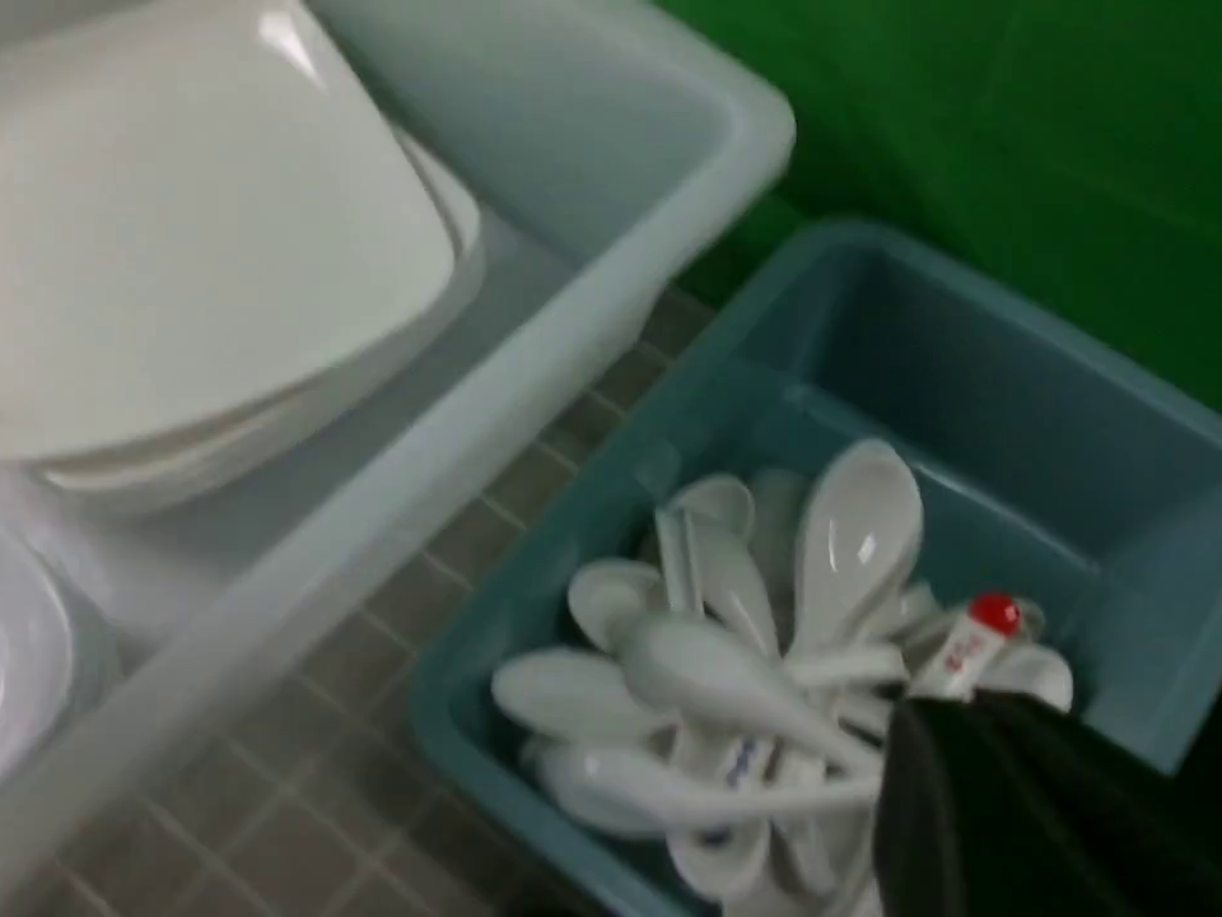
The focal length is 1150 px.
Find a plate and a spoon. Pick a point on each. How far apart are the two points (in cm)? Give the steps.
Plate: pixel (141, 227), depth: about 54.3 cm
Spoon: pixel (610, 785), depth: about 40.7 cm
Gap in the image plane: about 31.0 cm
Depth gap = 54.3 - 40.7 = 13.6 cm
Distance = sqrt(gap in the image plane^2 + depth gap^2) = sqrt(31.0^2 + 13.6^2) = 33.9 cm
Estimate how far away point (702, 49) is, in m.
0.45
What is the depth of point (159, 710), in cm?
33.4
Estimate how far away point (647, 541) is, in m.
0.47
